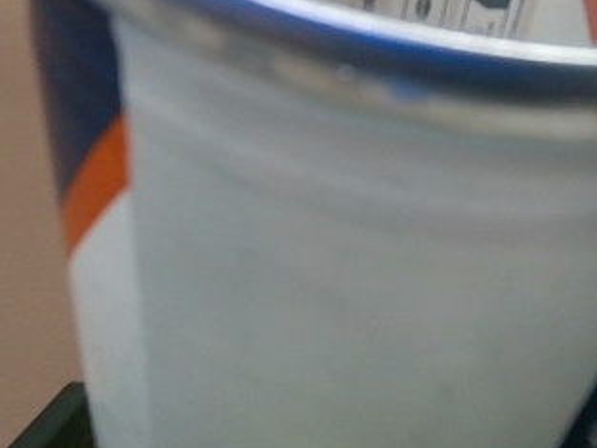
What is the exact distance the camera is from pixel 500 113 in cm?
6.2

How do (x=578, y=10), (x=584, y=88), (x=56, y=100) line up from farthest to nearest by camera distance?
(x=578, y=10)
(x=56, y=100)
(x=584, y=88)

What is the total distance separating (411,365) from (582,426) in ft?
0.119

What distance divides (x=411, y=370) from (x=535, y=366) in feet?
0.049

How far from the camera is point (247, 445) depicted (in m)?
0.094

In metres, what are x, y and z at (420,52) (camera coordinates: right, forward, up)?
(0.010, 0.060, 0.014)

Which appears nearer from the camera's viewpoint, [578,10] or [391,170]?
[391,170]

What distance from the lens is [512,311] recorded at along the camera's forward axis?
0.253ft

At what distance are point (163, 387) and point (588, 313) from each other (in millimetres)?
52

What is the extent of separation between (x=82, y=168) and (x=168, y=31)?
2.5 cm

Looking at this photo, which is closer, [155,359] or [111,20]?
[111,20]

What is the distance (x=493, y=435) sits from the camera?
9.2 centimetres

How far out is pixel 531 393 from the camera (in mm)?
88

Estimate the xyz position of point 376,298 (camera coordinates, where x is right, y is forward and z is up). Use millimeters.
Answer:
(8, 76, -8)

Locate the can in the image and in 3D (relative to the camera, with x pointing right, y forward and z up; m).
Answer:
[422, 260], at (0.012, 0.073, -0.004)

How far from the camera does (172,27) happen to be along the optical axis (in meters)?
0.065

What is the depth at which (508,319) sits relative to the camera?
0.078 metres

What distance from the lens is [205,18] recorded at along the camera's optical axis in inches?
2.47
